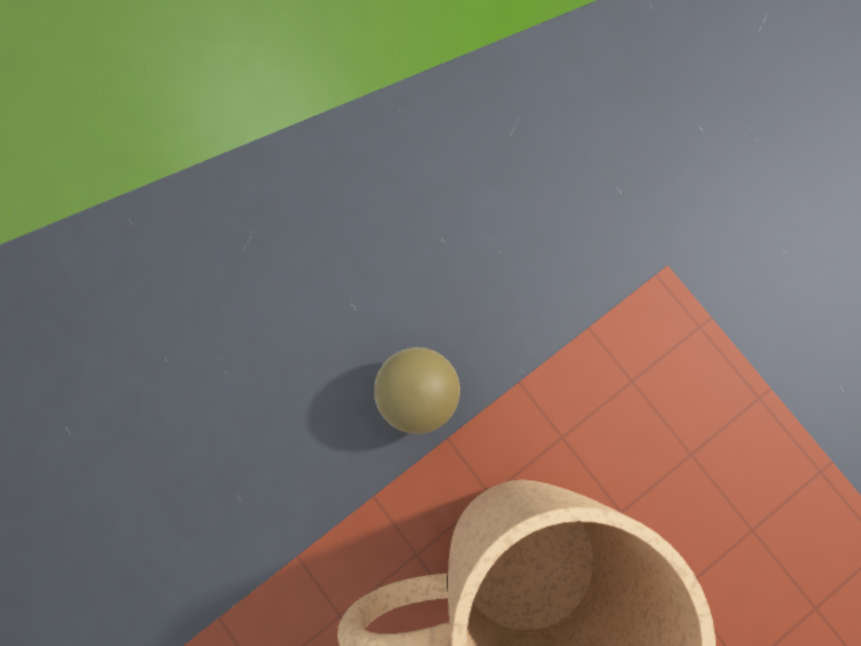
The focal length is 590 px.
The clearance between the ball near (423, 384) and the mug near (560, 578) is 3.7 centimeters.
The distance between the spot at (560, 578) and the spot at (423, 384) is 11.6 centimeters.
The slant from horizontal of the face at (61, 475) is 0 degrees.
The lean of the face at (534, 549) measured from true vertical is 90 degrees.
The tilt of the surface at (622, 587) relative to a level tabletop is 87 degrees.
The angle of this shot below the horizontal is 82 degrees.
